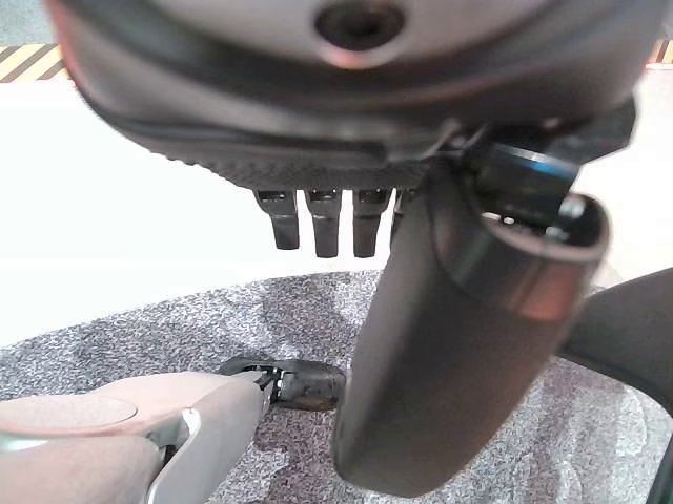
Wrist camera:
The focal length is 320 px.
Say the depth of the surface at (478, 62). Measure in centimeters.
about 4.6 centimeters
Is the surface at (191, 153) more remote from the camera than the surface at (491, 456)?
no
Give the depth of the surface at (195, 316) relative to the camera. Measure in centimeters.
about 46.2 centimeters
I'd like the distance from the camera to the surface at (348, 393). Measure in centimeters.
about 7.7 centimeters
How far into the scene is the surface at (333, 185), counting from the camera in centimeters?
about 8.8 centimeters
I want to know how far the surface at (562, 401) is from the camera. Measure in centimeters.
about 53.0 centimeters
